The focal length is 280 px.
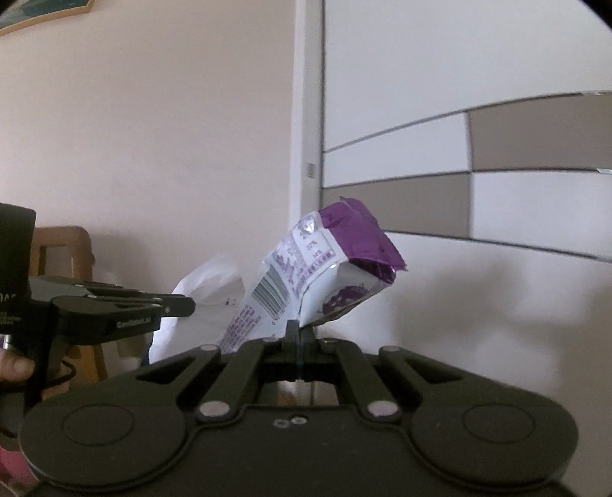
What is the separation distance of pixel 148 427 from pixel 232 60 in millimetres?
817

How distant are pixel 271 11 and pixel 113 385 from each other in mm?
954

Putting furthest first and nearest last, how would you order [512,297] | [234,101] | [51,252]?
[234,101]
[51,252]
[512,297]

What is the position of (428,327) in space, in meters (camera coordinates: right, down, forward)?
(0.200, 0.100, 0.428)

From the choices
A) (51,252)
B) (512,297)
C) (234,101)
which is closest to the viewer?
(512,297)

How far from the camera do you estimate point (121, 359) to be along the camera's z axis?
0.604 metres

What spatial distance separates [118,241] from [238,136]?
15.07 inches

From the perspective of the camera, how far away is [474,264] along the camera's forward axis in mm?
350

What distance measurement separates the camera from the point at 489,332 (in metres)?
0.327

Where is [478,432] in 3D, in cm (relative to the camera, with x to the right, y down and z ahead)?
(3.7, 3.5, 4.5)

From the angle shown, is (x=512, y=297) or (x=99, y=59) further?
(x=99, y=59)

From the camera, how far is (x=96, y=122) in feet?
1.699

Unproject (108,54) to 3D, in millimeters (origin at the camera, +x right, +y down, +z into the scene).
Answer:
(-483, -526, 486)

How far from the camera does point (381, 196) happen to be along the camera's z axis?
50.9cm

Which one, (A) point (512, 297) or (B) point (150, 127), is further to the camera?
(B) point (150, 127)

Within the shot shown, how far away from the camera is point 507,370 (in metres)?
0.296

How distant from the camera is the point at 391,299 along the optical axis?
1.655 feet

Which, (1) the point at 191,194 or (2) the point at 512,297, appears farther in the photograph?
(1) the point at 191,194

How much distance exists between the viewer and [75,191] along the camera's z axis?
0.525 m

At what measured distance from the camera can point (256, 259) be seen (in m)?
0.746

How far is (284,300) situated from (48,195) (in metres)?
0.705

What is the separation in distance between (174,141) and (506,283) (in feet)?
2.307

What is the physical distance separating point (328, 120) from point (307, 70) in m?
0.158
